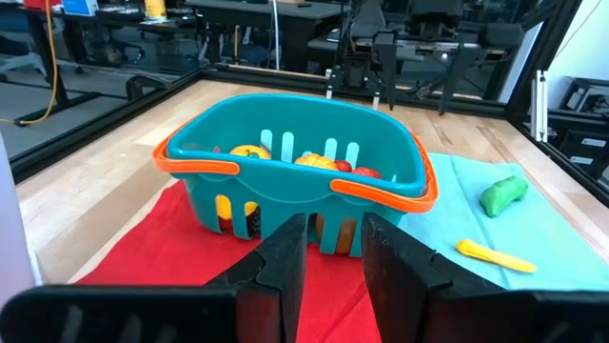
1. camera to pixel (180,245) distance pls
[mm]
Maybe 282 mm.
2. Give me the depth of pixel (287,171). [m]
Approximately 0.223 m.
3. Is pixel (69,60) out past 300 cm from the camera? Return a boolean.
True
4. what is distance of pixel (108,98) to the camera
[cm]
Pixel (108,98) sits about 296.3 cm away.
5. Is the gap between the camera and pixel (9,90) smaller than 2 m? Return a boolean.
False
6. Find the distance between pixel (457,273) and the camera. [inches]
The depth is 2.5 in.
